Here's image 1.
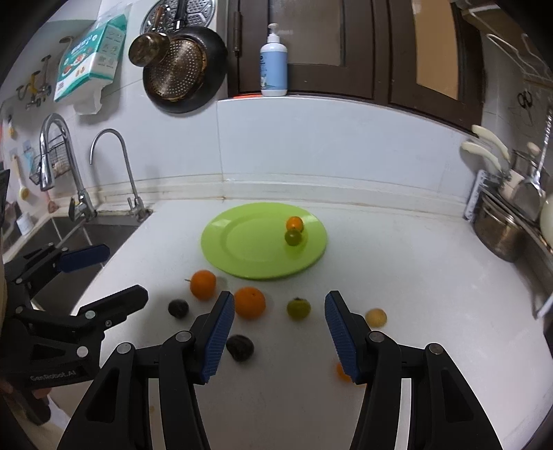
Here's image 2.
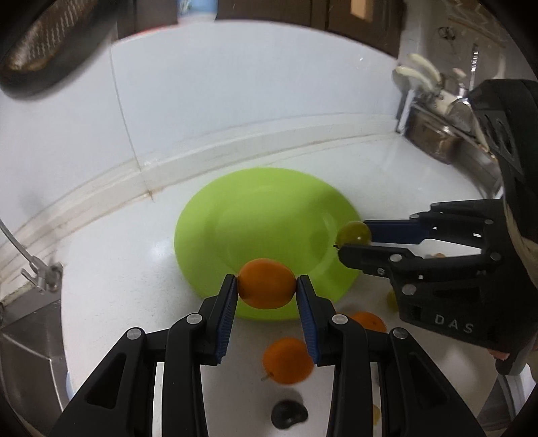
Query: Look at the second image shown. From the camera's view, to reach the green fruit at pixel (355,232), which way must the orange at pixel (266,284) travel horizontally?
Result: right
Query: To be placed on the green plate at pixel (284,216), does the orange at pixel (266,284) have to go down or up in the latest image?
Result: up
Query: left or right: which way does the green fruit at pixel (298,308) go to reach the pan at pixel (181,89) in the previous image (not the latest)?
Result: left
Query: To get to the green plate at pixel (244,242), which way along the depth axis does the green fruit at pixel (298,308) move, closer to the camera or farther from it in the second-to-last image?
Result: farther
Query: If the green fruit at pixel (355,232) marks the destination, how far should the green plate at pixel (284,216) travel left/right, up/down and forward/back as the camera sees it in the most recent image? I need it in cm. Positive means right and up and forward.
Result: [4.0, -1.8, -11.9]
